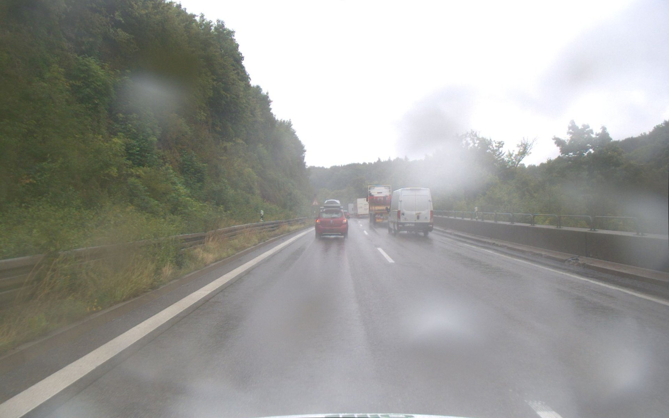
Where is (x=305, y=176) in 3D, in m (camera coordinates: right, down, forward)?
(-4.85, -3.95, 79.50)

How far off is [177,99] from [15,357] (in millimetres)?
35761

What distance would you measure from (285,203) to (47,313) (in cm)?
7217

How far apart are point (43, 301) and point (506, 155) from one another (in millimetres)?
68974

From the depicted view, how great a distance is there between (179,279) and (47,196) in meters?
6.48

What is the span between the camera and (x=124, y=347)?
20.7 ft

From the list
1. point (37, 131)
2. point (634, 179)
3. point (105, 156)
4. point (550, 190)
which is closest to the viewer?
point (37, 131)

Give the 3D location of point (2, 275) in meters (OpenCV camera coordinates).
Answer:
(-4.00, 0.79, 6.67)

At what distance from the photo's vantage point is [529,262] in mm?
15619

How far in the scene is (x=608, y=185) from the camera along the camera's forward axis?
121 feet

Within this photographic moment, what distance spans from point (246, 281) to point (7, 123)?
7.02 meters

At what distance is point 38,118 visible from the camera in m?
14.5

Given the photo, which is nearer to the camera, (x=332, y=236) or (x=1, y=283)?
(x=1, y=283)

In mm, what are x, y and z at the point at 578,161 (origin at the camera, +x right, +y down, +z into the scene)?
(16107, -2820, 38030)

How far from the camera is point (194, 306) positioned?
883cm

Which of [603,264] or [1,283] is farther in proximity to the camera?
[603,264]

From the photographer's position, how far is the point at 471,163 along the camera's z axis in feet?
186

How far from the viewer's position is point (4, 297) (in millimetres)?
6459

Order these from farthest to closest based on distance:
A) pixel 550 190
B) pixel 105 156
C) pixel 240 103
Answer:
pixel 240 103
pixel 550 190
pixel 105 156

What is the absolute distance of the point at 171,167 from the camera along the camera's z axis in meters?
24.5

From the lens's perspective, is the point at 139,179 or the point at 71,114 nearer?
the point at 71,114

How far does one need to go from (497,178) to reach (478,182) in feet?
10.5

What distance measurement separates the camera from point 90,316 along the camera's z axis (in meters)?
7.32
